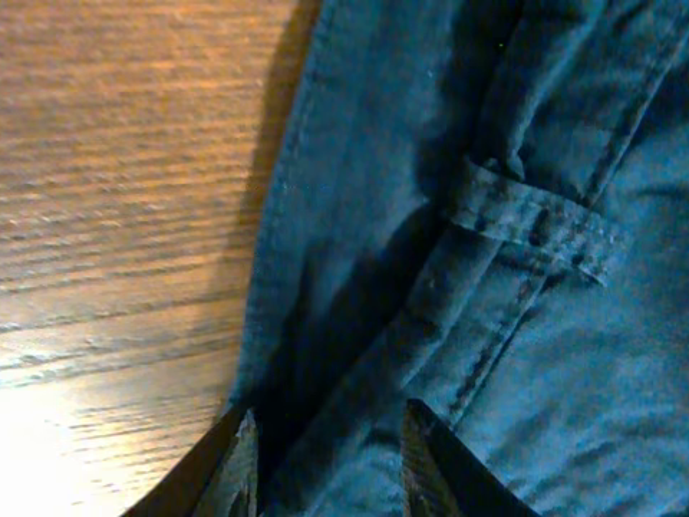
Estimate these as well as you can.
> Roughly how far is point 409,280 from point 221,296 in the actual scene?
approximately 4 centimetres
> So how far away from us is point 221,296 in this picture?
approximately 10 centimetres
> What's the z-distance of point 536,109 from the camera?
approximately 10 centimetres
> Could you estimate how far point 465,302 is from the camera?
approximately 11 centimetres
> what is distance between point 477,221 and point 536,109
approximately 3 centimetres
